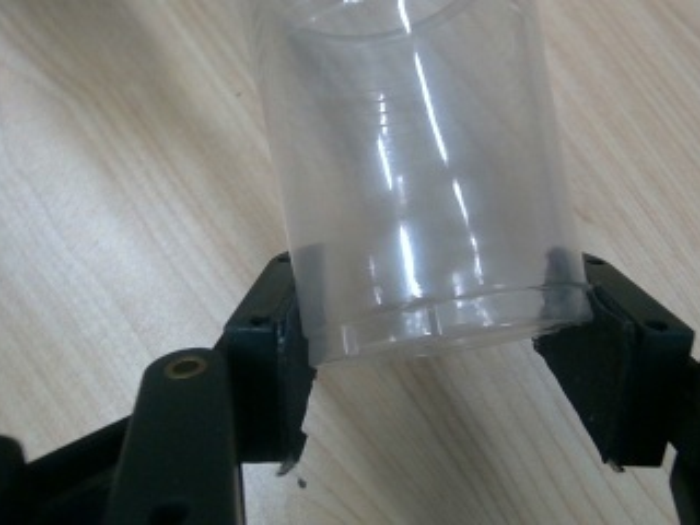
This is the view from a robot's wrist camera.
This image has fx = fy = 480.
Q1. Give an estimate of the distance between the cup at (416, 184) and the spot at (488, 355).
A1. about 3.6 inches

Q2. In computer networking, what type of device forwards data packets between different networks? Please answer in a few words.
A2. A router

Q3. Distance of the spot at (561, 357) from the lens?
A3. about 3.7 inches

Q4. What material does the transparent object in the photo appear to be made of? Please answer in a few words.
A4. Clear plastic

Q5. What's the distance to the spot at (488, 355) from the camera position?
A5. about 5.9 inches

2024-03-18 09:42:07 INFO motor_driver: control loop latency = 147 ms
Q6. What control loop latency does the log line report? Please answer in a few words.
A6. 147 ms

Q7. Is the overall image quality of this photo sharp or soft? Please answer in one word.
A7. Soft

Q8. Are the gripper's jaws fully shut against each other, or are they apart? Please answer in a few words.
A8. Apart, with an object between them

